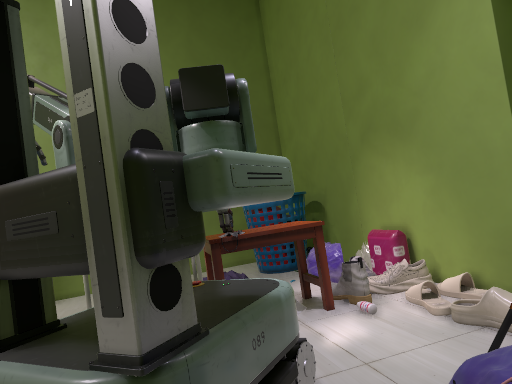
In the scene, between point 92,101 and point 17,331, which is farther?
point 17,331

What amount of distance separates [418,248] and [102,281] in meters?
1.533

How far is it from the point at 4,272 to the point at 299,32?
7.847ft

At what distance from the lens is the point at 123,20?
1.699 ft

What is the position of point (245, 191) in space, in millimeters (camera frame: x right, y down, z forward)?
(-16, -1, 575)

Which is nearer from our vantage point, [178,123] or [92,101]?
[92,101]

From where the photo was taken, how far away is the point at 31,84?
3.798ft

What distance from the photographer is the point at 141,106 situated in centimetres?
52.3

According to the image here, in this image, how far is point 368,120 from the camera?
1916 mm

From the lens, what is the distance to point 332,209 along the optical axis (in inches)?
94.96

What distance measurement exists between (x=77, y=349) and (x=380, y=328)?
923mm

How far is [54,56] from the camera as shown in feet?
8.859

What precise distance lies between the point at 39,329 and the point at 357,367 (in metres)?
0.734

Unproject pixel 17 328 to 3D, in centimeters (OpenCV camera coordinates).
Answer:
(-42.8, 24.5, 65.9)

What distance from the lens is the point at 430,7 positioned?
4.726 ft

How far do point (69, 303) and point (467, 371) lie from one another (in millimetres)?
2453

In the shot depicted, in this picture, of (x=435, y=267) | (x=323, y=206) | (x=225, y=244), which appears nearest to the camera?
(x=225, y=244)

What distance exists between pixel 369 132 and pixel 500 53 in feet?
2.511

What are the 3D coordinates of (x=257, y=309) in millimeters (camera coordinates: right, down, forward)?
(3, 217, 678)

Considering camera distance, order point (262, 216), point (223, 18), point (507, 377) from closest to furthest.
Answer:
point (507, 377), point (262, 216), point (223, 18)

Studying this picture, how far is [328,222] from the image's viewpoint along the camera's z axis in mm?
2489

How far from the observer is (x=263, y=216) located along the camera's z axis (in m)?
2.356

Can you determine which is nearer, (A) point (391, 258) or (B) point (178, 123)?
(B) point (178, 123)
